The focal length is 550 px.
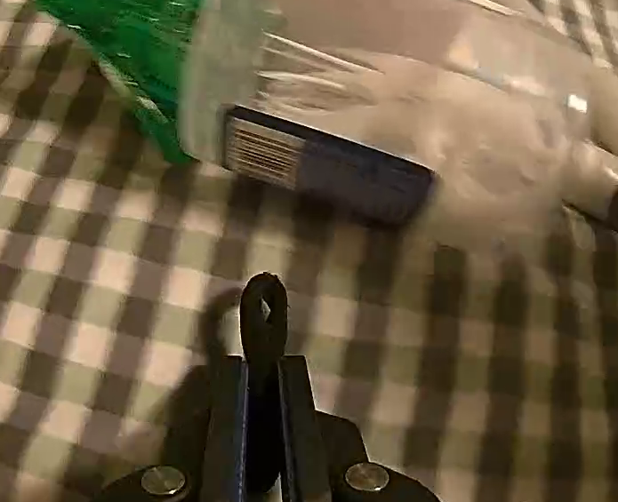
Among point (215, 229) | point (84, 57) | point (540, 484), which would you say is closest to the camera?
point (540, 484)

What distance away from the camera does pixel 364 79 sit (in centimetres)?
12.5

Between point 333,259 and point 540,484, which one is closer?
point 540,484

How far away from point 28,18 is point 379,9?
0.13m

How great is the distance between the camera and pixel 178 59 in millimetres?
135

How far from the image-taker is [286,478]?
84 mm

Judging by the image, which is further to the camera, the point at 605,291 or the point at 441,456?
the point at 605,291

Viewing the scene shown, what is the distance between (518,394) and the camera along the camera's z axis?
13.0cm

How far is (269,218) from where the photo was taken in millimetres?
148

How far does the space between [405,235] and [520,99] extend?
4.9 centimetres

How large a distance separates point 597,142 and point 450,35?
0.325 feet

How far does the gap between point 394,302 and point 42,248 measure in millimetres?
94

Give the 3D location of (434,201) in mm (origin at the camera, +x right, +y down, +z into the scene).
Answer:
(30, -12, 129)

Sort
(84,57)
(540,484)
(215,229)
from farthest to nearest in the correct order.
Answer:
(84,57)
(215,229)
(540,484)

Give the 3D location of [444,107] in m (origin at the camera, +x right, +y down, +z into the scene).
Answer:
(0.033, -0.034, 0.124)

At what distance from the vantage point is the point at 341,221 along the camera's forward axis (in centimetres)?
15.0

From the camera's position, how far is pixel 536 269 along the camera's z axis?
15.1 centimetres

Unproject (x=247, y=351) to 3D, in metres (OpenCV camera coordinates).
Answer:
(-0.013, 0.022, 0.117)

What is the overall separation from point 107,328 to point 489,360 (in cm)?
9.6

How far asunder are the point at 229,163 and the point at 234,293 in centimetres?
3.3

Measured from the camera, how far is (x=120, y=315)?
0.418ft

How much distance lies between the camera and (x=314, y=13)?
123mm

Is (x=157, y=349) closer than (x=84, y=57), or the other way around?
(x=157, y=349)
